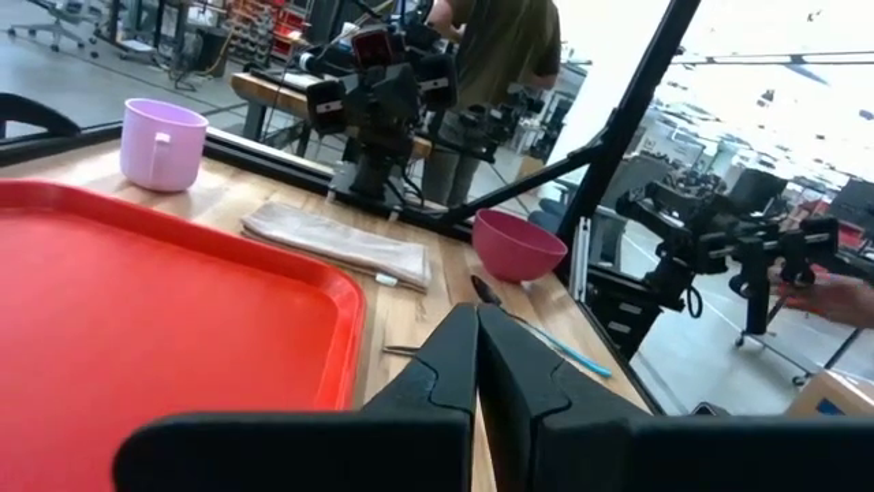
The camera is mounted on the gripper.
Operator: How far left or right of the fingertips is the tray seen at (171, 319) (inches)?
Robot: Left: 8.9in
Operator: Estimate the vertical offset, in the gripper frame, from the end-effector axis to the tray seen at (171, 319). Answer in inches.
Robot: Down: 4.6in
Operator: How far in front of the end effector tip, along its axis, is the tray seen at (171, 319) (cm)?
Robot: 21.4cm
